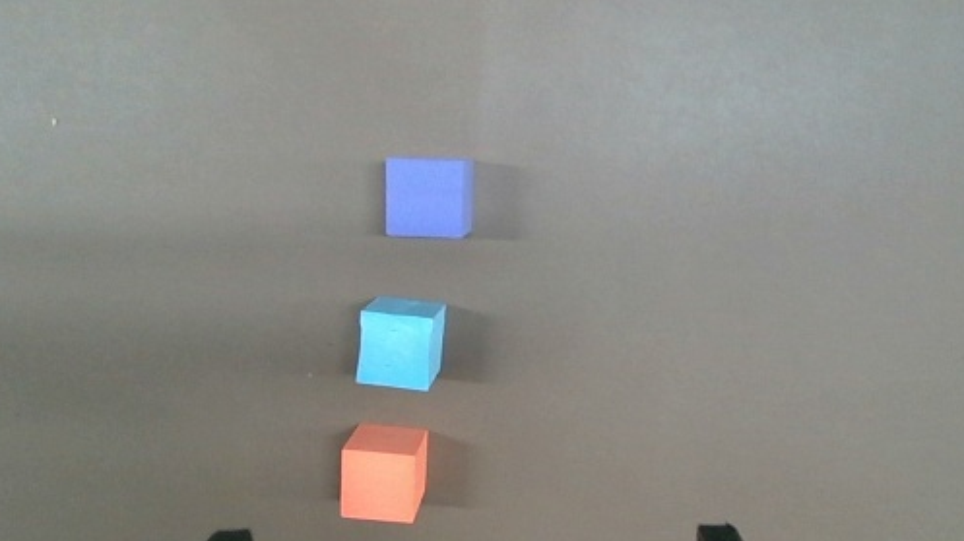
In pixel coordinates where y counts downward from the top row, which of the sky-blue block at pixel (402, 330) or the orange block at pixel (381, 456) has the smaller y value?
the sky-blue block

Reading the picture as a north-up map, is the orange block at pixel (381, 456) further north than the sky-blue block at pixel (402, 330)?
no

